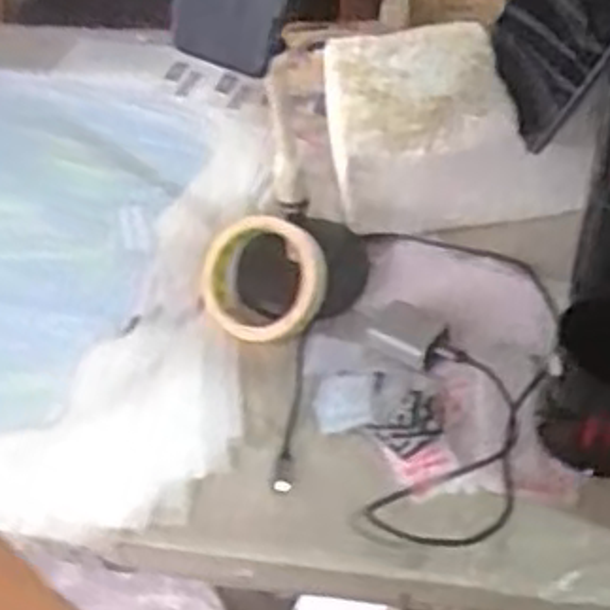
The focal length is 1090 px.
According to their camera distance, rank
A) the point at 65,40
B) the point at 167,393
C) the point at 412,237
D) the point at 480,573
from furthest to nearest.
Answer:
1. the point at 65,40
2. the point at 412,237
3. the point at 167,393
4. the point at 480,573

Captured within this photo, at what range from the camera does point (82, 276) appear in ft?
2.903

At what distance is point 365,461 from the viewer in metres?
0.769

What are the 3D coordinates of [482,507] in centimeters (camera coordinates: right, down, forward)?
(11.9, 13.6, 73.6)

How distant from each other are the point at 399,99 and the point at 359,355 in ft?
0.693

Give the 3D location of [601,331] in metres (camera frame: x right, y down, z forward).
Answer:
(0.190, 0.017, 0.699)

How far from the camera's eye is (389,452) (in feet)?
2.525

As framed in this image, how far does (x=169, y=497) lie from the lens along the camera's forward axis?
749mm

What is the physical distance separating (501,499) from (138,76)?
603mm

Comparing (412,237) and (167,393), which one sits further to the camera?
(412,237)

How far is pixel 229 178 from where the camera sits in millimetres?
994

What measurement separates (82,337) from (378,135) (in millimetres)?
279

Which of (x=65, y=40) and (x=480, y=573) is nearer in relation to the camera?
(x=480, y=573)

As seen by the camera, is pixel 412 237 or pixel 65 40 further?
pixel 65 40

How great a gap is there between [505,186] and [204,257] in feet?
0.833

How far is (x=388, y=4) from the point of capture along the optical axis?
4.119 ft

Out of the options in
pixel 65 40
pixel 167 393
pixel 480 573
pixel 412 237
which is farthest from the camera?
pixel 65 40

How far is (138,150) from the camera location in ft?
3.262

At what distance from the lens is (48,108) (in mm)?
1047

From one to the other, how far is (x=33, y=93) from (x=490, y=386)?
556 mm

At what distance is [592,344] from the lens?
2.244 ft

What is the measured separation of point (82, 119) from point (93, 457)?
0.395 m

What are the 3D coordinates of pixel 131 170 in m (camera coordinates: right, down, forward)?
(-0.158, -0.122, 0.980)
